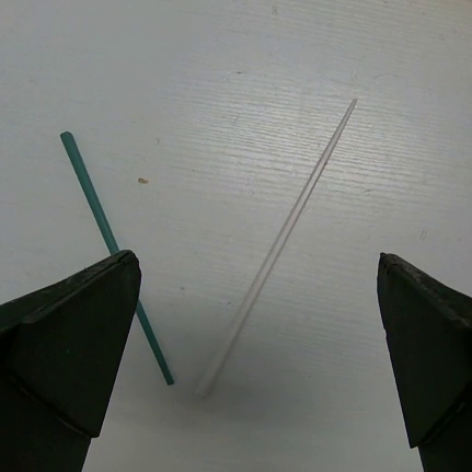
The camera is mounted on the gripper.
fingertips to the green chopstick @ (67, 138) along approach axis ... 148 millimetres
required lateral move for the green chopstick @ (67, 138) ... left
